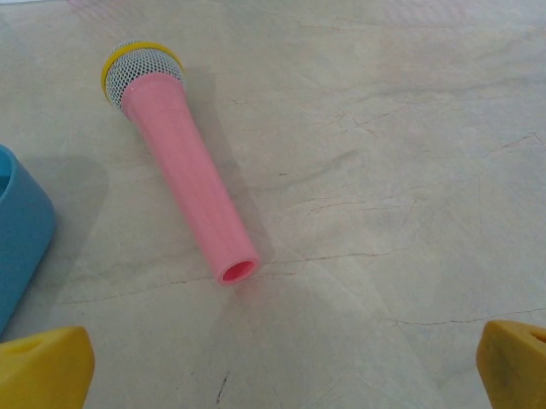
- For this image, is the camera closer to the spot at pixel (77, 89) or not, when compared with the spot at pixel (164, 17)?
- Yes
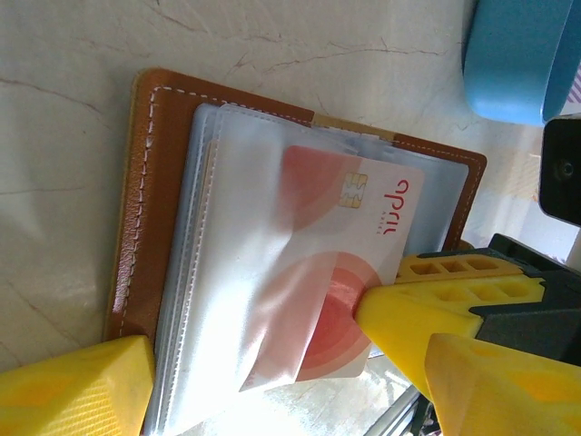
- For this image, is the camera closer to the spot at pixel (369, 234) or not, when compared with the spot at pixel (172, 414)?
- No
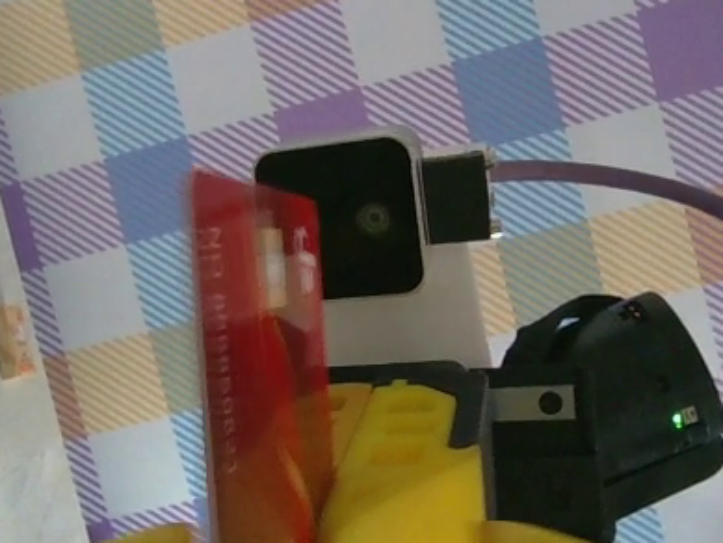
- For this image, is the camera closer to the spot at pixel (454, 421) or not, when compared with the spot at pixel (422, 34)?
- Yes
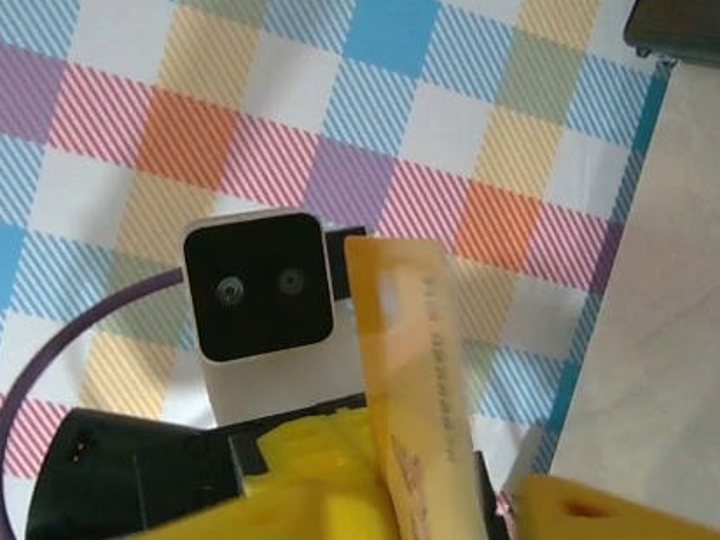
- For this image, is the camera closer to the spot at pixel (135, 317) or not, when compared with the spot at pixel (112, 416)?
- No
